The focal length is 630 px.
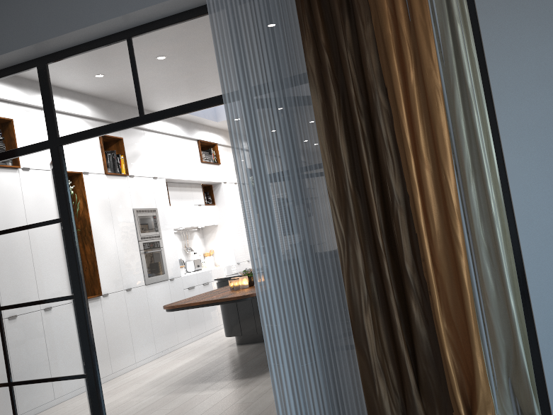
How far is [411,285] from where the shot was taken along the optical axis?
3059 millimetres

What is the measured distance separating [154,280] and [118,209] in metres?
1.10

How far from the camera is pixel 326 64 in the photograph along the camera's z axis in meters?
3.17

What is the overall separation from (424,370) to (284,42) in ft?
6.02

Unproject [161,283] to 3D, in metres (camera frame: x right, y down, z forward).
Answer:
(-1.55, 1.03, 8.49)

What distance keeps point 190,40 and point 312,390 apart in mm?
2171

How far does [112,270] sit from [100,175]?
3.77ft

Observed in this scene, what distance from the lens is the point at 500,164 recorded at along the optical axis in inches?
127

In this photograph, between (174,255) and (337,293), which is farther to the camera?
(174,255)

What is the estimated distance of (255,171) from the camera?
3434 mm

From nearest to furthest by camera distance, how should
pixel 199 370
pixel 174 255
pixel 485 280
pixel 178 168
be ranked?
pixel 485 280
pixel 199 370
pixel 174 255
pixel 178 168

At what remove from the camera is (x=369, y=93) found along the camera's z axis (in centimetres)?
313

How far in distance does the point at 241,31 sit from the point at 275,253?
1228 mm

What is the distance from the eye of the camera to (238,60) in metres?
3.44

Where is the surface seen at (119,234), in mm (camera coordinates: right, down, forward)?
(-1941, 337, 7762)

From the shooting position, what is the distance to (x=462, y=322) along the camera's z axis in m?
2.99

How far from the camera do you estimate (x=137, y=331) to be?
7.75 m

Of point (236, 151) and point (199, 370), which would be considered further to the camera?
point (199, 370)

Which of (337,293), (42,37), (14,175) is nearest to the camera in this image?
(337,293)

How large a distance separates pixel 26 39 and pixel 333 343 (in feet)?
8.75

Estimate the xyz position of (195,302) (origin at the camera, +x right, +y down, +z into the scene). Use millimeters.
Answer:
(-772, 897, 5945)

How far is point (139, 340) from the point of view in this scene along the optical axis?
7741 mm

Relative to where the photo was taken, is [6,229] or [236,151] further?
[6,229]
